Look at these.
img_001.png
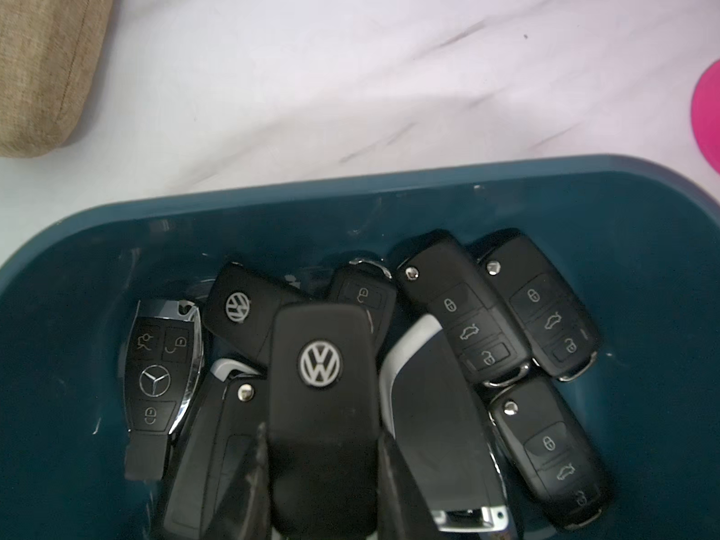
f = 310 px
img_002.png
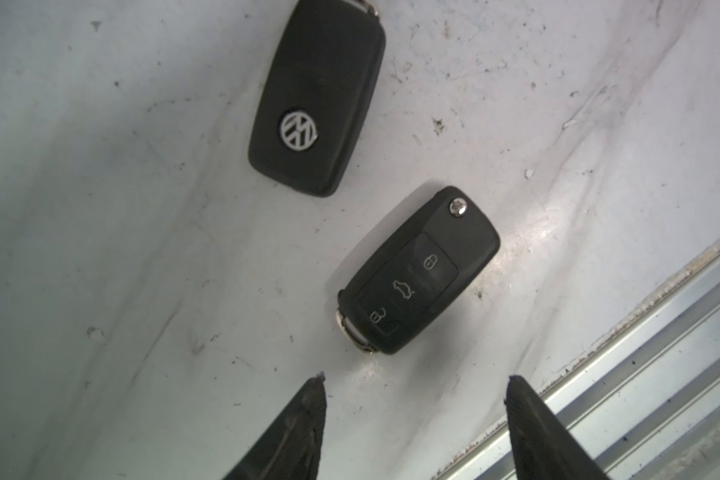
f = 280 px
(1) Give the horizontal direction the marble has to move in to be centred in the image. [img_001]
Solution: right
